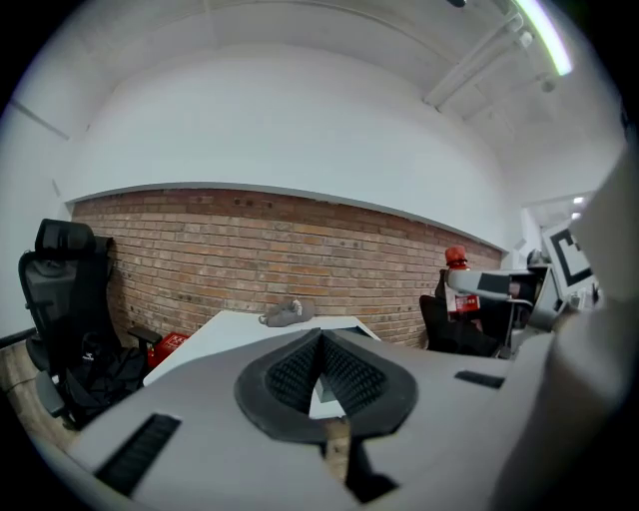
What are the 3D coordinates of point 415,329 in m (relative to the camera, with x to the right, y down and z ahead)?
(0.758, 0.591, 1.004)

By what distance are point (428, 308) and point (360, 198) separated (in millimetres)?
724

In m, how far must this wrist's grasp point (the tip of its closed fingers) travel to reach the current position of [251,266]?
0.795

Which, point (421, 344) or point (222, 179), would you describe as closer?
point (222, 179)

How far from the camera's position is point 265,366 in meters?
0.057

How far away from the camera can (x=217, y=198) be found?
764 millimetres

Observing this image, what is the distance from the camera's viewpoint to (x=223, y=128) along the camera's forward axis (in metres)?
0.631

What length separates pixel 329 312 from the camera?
87.8 cm

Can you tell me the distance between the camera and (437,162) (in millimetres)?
894

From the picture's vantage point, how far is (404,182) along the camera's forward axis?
0.827 m

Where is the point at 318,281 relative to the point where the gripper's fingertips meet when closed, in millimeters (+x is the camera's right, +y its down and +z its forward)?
(-19, 102, 758)

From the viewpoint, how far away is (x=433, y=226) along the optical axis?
104.0 cm

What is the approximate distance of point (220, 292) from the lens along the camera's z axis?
765 millimetres

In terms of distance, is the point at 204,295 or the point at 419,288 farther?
the point at 419,288

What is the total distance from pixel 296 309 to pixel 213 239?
0.618 m

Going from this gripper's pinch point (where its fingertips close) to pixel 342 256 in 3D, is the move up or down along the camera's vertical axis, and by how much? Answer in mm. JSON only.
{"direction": "up", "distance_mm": 43}

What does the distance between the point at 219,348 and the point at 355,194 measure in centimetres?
92.8

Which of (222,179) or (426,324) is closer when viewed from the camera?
(222,179)

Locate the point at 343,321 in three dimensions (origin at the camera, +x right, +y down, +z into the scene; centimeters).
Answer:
(13.8, 38.2, 81.5)

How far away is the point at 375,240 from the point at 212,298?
1.068 meters

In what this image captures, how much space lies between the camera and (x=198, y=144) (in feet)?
1.990

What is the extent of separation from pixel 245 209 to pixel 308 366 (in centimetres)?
89.3

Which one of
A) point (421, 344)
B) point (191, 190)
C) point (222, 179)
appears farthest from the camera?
point (421, 344)

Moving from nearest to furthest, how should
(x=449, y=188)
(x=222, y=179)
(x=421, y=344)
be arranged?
(x=222, y=179) → (x=449, y=188) → (x=421, y=344)

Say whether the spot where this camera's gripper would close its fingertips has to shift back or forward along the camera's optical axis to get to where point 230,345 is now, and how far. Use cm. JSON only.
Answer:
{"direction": "forward", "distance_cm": 35.1}

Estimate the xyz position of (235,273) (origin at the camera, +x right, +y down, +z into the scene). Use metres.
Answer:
(-0.479, 0.106, 0.784)

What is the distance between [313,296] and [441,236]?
3.786ft
